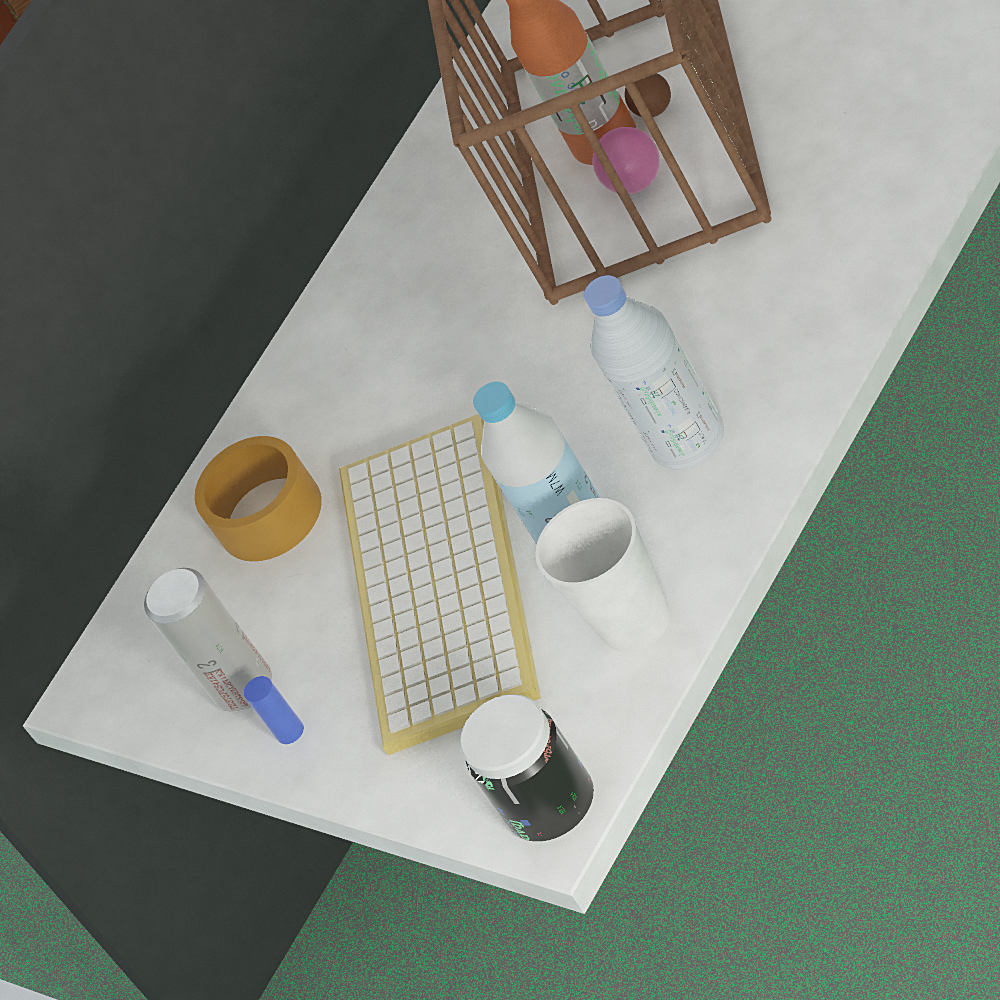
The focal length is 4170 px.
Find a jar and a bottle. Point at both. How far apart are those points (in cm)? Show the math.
Jar: pixel (526, 768), depth ≈ 307.7 cm
Bottle: pixel (652, 377), depth ≈ 323.5 cm
Difference in the image plane ≈ 30.9 cm
Depth difference = 323.5 - 307.7 = 15.8 cm
Distance = sqrt(difference in the image plane^2 + depth difference^2) = sqrt(30.9^2 + 15.8^2) = 34.7 cm
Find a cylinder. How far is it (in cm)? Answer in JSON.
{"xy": [273, 710], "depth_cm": 327.2}
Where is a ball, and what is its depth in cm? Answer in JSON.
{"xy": [651, 94], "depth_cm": 354.3}
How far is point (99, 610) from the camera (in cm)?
347.4
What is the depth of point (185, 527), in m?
3.493
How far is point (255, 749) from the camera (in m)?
3.314
